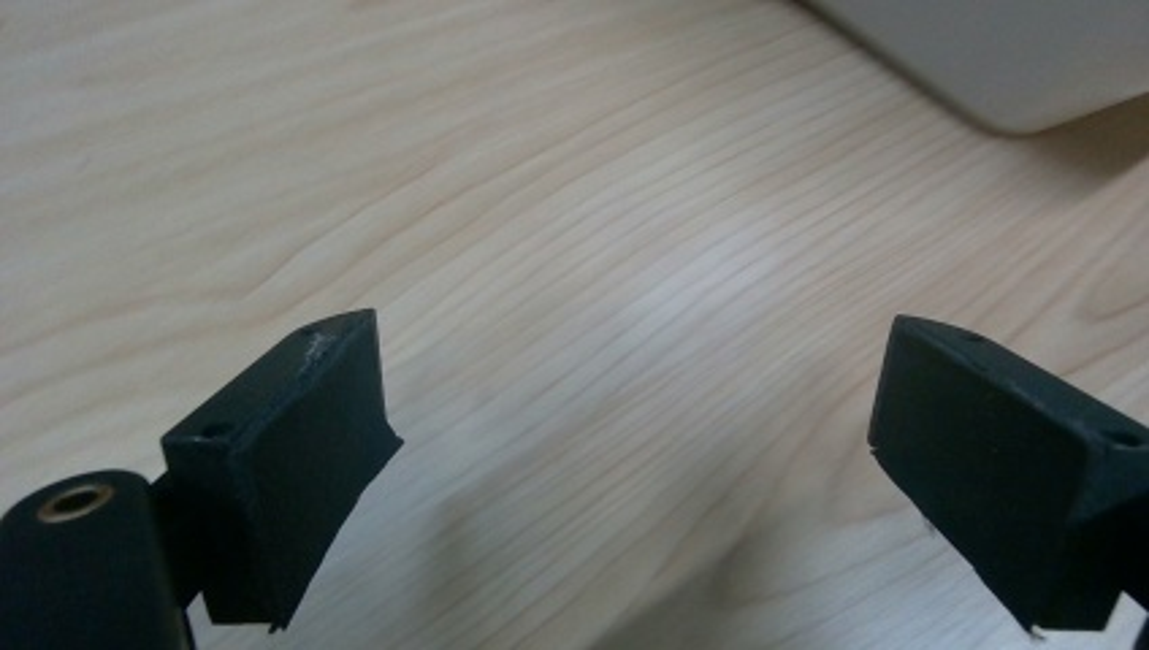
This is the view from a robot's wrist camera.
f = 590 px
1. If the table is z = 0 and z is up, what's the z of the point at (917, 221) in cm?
0.0 centimetres
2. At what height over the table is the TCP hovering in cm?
2.0 centimetres
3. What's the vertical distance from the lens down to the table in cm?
12.1 centimetres
